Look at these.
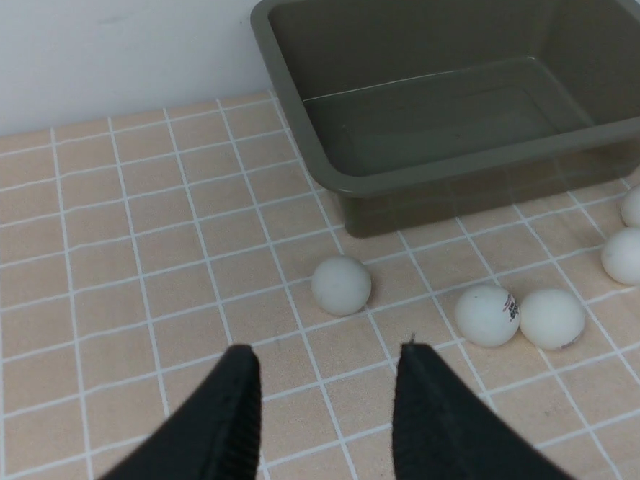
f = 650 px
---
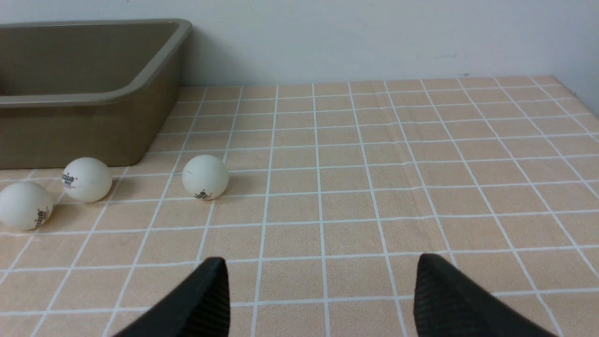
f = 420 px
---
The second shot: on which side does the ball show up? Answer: Left
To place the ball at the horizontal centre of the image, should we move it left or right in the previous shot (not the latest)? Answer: Left
